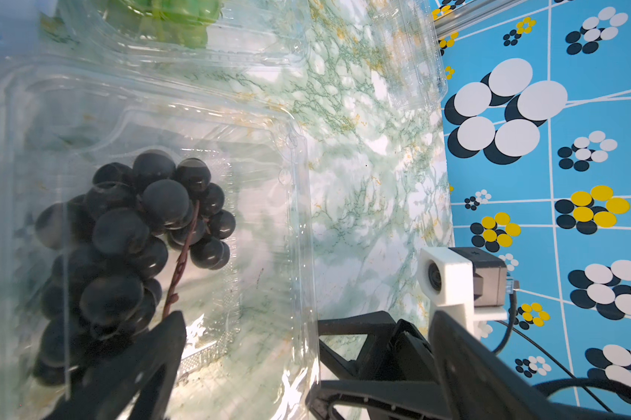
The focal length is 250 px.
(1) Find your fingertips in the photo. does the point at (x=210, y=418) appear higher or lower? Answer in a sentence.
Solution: The point at (x=210, y=418) is lower in the photo.
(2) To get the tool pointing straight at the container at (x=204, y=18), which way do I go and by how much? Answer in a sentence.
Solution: Adjust 2.7 inches left and 4.1 inches up.
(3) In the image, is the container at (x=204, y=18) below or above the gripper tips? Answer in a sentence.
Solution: In the image, the container at (x=204, y=18) is above the gripper tips.
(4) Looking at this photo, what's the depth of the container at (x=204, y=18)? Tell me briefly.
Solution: 6.9 inches from the camera.
